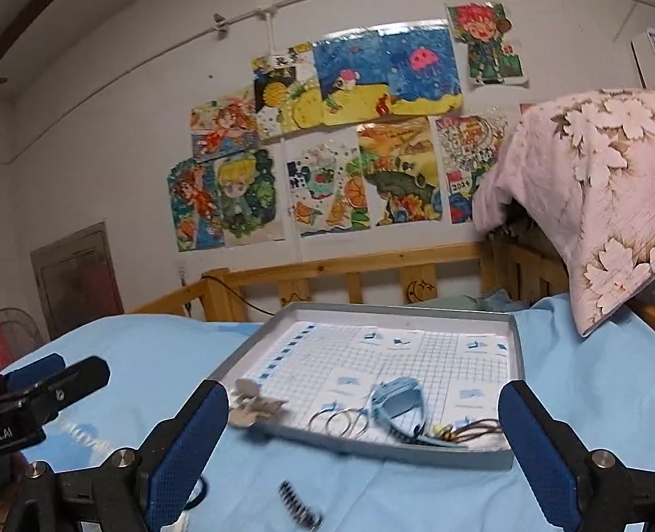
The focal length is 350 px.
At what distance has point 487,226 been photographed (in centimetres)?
95.4

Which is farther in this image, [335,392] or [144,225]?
[144,225]

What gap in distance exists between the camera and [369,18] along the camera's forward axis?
1079 millimetres

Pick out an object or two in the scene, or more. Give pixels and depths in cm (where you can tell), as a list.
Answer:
- wooden bed rail [358,274]: 122.6 cm
- silver hair clip [252,405]: 33.5 cm
- pink floral blanket [626,188]: 33.0 cm
- grey tray [516,342]: 38.4 cm
- black spiral clip [300,508]: 23.8 cm
- brown cord bracelet [478,428]

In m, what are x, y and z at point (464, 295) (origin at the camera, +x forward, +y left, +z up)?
(1.159, -0.476, -0.099)

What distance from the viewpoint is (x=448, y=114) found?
108.8 centimetres

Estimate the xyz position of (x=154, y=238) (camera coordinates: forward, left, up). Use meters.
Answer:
(1.456, 0.785, 0.132)

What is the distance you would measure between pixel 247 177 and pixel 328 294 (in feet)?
1.78

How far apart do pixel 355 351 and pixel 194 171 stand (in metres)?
1.18

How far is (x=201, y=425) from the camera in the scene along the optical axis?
8.8 centimetres

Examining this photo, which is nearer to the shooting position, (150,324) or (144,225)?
(150,324)

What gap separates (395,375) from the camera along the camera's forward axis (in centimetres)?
40.7

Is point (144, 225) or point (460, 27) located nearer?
point (460, 27)

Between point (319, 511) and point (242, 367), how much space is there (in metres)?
0.25

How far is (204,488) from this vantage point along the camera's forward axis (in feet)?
0.93

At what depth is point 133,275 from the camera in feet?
5.02

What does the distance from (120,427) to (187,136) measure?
1271 millimetres

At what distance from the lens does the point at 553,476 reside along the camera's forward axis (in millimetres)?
59
